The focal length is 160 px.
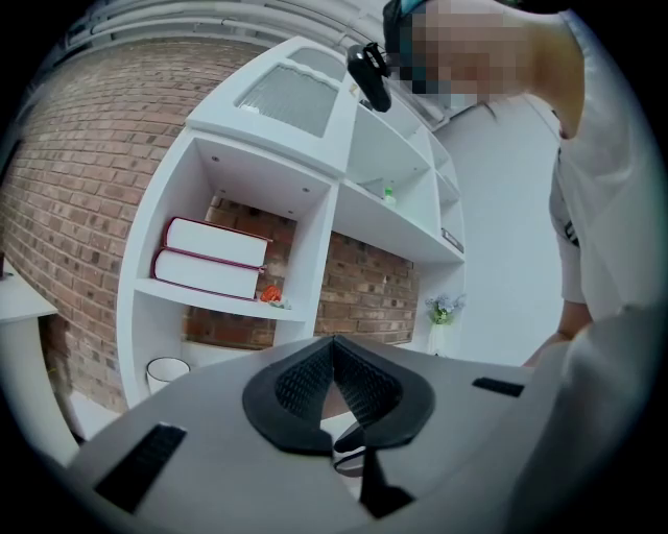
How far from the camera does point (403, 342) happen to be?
77.0 cm

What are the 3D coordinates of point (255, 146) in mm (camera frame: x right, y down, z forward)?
(-126, -192, 211)

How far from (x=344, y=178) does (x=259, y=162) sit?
0.16 meters

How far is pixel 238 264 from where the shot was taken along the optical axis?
0.750 ft

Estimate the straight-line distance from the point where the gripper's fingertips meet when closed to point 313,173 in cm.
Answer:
26.2

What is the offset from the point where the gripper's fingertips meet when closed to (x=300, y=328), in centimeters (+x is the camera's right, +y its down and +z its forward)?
(-6.0, 5.6, 13.6)

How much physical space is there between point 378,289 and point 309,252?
20.75 inches

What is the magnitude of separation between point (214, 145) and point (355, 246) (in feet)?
1.92

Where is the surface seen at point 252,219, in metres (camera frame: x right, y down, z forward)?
(-0.265, -0.142, 0.484)

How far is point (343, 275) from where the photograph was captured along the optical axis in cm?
63.7

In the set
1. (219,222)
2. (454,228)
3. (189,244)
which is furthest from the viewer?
(454,228)

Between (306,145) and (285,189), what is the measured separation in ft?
0.34

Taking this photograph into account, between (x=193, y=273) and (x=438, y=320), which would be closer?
(x=193, y=273)

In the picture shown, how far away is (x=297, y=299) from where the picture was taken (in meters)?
0.29

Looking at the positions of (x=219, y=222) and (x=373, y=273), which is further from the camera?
(x=373, y=273)

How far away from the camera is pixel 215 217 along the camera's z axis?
16.79 inches

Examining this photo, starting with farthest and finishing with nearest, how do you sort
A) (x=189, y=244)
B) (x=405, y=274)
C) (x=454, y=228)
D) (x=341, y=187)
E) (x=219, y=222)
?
(x=405, y=274), (x=454, y=228), (x=219, y=222), (x=341, y=187), (x=189, y=244)

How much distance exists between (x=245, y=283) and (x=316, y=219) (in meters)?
0.17

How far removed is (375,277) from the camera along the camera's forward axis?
2.359 ft

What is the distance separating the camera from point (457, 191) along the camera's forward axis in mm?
610

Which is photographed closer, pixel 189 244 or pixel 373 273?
pixel 189 244

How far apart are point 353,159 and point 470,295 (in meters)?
0.95

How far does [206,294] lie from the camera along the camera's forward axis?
0.633 feet

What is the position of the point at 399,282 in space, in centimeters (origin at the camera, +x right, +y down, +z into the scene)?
(36.4, 10.9, 80.4)

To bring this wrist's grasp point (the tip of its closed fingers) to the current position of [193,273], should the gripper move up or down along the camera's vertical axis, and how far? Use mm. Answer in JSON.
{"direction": "up", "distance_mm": 35}

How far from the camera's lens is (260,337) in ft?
1.53

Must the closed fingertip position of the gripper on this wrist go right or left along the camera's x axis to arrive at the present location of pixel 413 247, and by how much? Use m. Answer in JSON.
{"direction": "right", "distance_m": 0.313}
